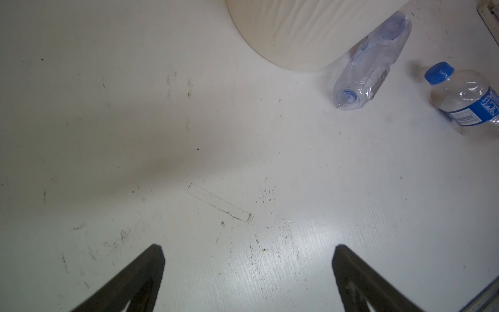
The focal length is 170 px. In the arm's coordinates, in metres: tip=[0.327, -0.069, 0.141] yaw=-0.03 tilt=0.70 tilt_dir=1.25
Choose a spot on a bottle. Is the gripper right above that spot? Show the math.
Bottle: pixel (361, 79)
Where the gripper would land: (224, 219)
Gap right in the picture: about 0.169 m
Gap up in the picture: about 0.167 m
Picture right, in the arm's axes = (cos(yaw), sin(yaw)) = (cos(-0.03), sin(-0.03)) = (1.000, -0.030)
Picture up, in the arm's axes = (-sin(yaw), cos(yaw)) = (0.030, 1.000)
Move = gap right * picture right + gap up * picture up = 0.169 * (1.000, -0.030) + 0.167 * (0.030, 1.000) = (0.174, 0.162) m
Target = tip + move = (0.327, -0.069) + (0.174, 0.162) = (0.501, 0.093) m
Length of the move = sqrt(0.174^2 + 0.162^2) = 0.238 m
Lined up (within 0.02 m)? 0.238 >= 0.02, so no
